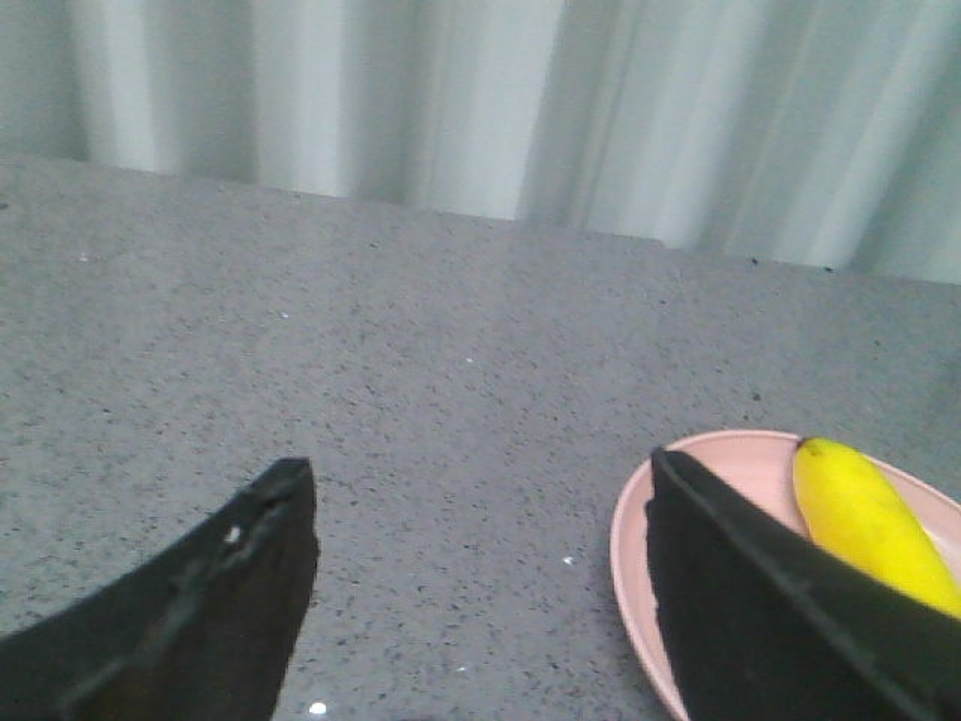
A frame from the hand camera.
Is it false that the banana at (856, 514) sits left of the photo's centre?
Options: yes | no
yes

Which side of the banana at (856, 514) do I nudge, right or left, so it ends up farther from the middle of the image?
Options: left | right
left

